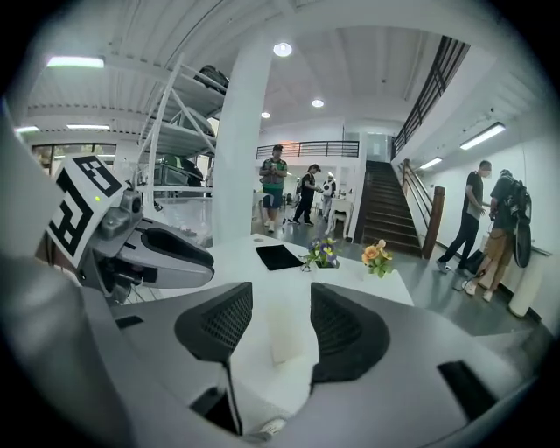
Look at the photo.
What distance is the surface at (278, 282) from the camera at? 39.3 centimetres.
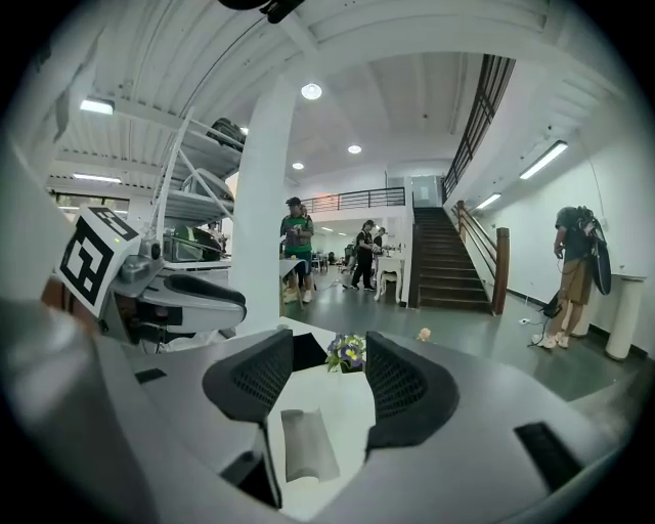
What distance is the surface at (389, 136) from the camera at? 490.4 centimetres.
